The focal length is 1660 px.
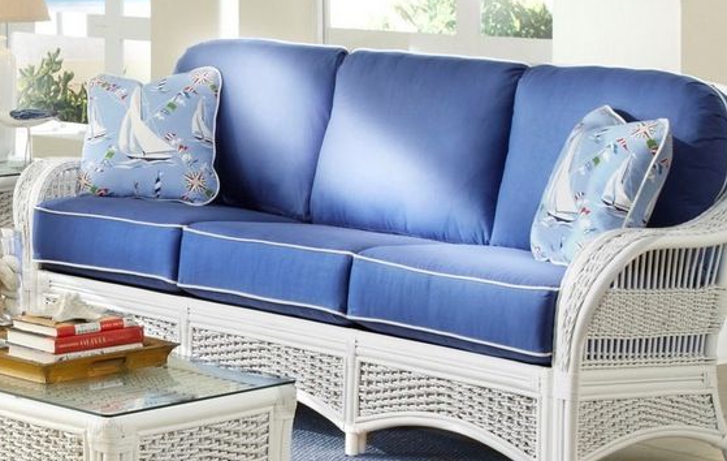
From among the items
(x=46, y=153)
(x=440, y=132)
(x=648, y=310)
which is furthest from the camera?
(x=46, y=153)

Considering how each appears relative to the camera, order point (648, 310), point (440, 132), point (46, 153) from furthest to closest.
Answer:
point (46, 153)
point (440, 132)
point (648, 310)

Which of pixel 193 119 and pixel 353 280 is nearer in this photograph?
pixel 353 280

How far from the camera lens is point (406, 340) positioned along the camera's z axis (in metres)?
3.88

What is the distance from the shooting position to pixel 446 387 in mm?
3797

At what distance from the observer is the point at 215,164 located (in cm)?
500

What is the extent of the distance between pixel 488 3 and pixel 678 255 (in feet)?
6.68

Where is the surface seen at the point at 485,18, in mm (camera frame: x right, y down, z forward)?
(414, -715, 5612)

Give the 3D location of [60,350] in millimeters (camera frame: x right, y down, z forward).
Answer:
(-556, 221, 3049)

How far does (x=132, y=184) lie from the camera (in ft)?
16.0

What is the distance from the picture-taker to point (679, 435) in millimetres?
3829

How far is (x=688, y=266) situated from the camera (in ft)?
12.5

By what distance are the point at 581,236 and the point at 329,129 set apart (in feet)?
3.79

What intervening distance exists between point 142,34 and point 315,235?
3.20m

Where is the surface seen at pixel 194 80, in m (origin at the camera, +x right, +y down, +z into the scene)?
(-0.50, -0.45, 4.95)

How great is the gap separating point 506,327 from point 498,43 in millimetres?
2135

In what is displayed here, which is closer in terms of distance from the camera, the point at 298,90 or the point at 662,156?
the point at 662,156

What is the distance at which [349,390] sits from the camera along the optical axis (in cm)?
397

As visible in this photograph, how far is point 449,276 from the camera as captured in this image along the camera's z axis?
376 cm

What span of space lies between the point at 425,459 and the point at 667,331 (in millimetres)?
654

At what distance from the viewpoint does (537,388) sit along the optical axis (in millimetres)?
3597

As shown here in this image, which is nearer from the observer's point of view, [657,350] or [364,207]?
[657,350]

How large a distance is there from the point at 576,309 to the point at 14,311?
1167mm
